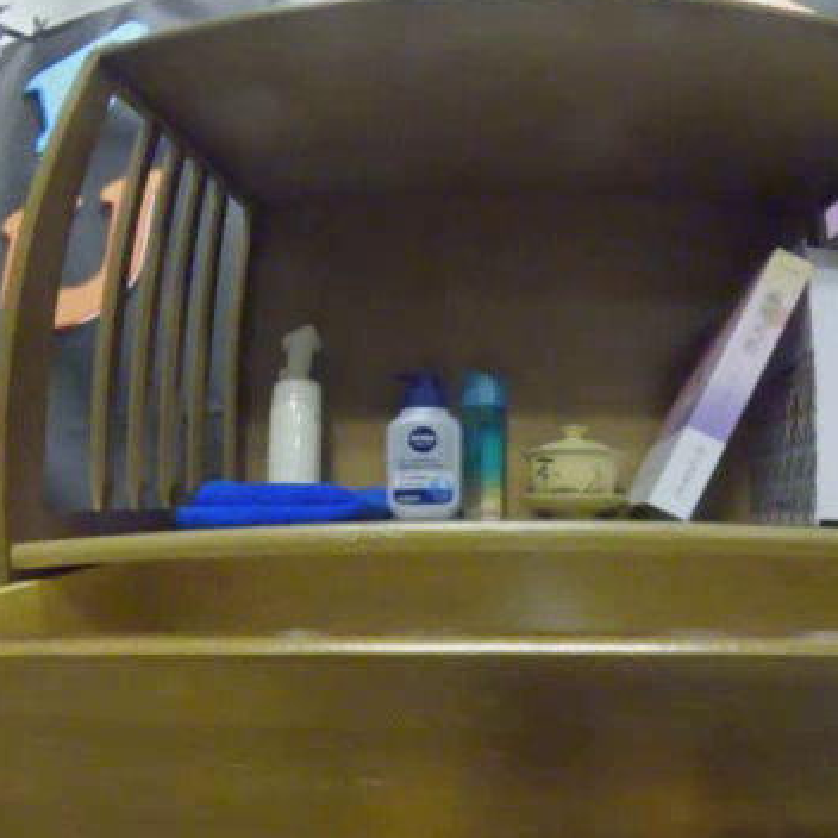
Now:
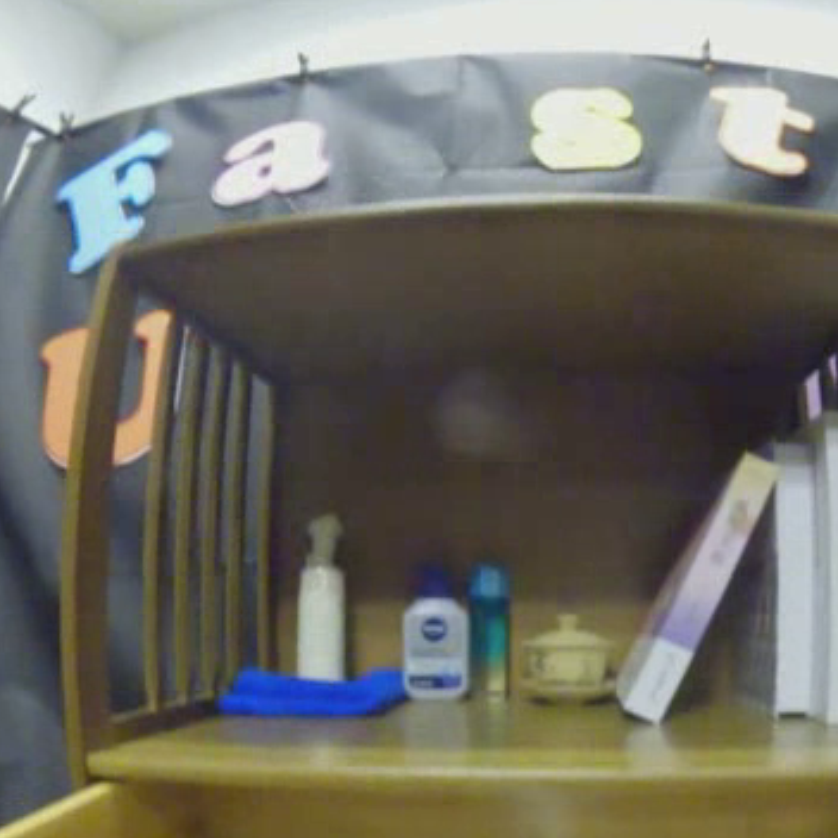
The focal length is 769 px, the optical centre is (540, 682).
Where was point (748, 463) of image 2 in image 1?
[779, 258]
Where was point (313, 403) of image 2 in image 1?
[293, 227]
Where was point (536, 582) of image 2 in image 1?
[536, 400]
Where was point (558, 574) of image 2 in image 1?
[560, 396]
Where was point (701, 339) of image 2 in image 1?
[718, 154]
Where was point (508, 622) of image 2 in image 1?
[505, 437]
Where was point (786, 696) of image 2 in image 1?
[827, 503]
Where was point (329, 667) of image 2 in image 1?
[304, 475]
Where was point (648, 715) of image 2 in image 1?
[674, 510]
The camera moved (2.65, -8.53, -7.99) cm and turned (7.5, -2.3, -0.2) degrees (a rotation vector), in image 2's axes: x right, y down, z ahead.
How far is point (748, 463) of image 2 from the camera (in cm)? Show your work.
Match in image 1: (779, 258)
Lens distortion: too large to triangulate
Depth by eye ≈ 54.7 cm
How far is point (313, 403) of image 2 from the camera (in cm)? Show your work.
Match in image 1: (293, 227)
Lens distortion: too large to triangulate
Depth by eye ≈ 71.3 cm
